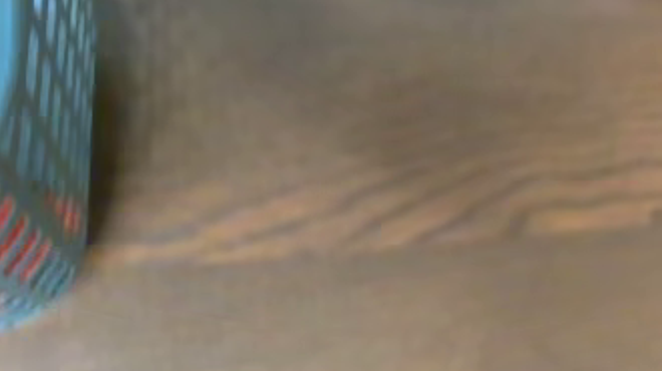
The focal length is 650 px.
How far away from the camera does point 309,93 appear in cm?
47.3

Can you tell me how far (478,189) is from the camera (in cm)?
45.9

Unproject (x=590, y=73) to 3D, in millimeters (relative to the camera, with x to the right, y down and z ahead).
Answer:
(206, -89, 497)

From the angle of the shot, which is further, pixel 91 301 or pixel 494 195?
pixel 494 195

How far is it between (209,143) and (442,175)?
164 mm

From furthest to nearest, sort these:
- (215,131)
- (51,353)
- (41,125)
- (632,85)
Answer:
1. (632,85)
2. (215,131)
3. (51,353)
4. (41,125)

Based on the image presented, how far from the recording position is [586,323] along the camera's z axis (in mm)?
432

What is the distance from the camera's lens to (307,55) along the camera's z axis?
0.48 metres

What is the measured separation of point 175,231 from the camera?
1.423 ft

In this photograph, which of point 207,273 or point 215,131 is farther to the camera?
point 215,131

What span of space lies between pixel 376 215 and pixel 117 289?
172mm

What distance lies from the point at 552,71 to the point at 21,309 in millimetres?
394

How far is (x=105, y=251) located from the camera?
427 mm

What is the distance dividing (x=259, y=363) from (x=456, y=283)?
0.14 meters

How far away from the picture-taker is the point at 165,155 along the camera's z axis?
45.0 centimetres

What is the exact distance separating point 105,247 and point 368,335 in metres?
0.18

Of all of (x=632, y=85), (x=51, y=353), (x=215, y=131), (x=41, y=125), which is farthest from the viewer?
(x=632, y=85)

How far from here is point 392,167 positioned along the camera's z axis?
1.507 ft

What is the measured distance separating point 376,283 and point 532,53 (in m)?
0.22

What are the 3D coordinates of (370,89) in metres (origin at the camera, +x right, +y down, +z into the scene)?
(0.030, -0.071, 0.478)

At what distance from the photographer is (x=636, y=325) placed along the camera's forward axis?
0.43m

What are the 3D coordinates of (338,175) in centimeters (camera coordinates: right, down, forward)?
(0.6, -0.7, 45.4)

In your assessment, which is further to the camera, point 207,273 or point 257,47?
point 257,47
